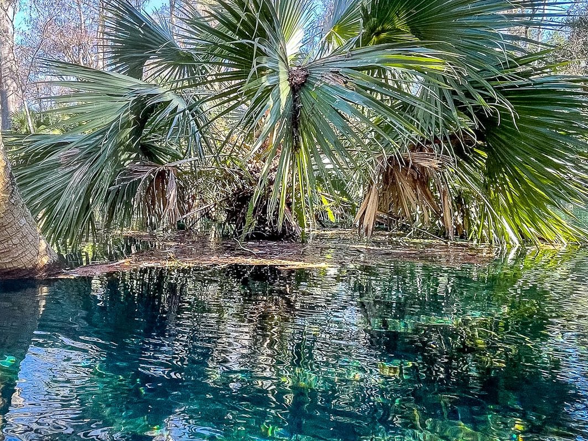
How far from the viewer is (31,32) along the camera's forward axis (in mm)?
15839

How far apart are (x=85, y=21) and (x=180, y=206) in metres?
12.8

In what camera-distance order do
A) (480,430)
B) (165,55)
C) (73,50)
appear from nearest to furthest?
(480,430) < (165,55) < (73,50)

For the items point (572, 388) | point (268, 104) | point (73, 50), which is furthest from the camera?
point (73, 50)

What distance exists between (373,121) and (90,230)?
2521 mm

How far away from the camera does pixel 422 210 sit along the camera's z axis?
3.89 meters

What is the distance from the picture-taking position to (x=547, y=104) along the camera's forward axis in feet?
11.1

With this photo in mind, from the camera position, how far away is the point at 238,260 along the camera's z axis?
3723 millimetres

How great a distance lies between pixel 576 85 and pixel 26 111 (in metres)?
5.11

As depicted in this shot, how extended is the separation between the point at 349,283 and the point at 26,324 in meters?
2.35

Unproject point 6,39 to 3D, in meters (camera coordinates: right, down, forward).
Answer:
(-6.64, -4.18, 10.45)

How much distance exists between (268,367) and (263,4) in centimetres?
237

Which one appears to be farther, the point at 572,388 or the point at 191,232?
the point at 191,232

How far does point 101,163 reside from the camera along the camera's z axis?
3.57 m

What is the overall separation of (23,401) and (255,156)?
255 cm

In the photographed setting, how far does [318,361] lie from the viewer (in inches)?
94.1

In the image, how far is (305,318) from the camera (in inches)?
119

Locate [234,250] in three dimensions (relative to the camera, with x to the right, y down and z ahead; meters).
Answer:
(-0.50, 0.23, 4.07)

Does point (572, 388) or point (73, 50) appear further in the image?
point (73, 50)

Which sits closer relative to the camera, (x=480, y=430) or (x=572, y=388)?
(x=480, y=430)

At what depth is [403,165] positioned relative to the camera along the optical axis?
3.54 meters

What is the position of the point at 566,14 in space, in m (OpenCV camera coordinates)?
(1.40, -1.09, 2.71)

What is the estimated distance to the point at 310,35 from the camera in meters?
3.94
